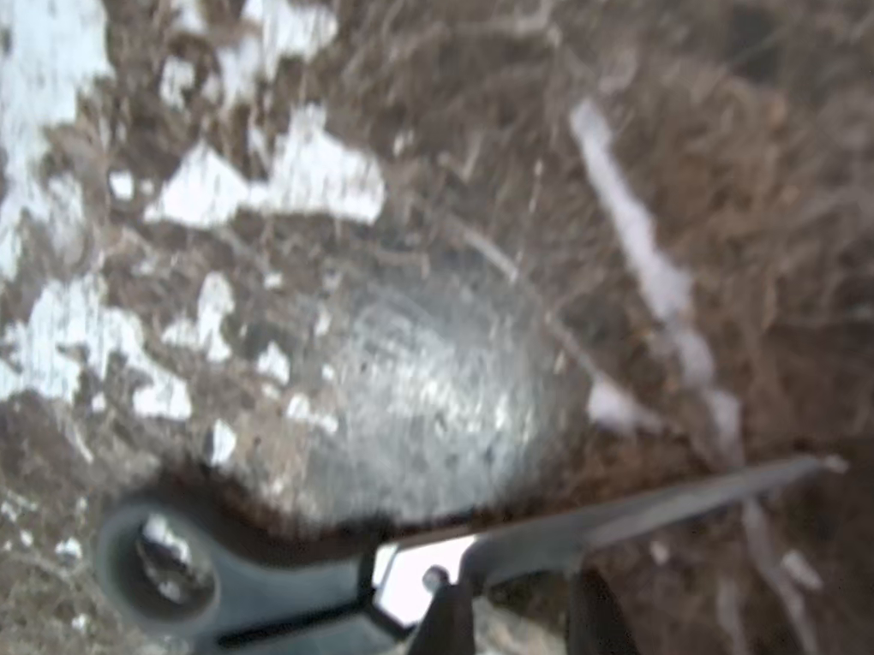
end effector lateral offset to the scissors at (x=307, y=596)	Left by 0.039 m
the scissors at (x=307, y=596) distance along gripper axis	0.012 m
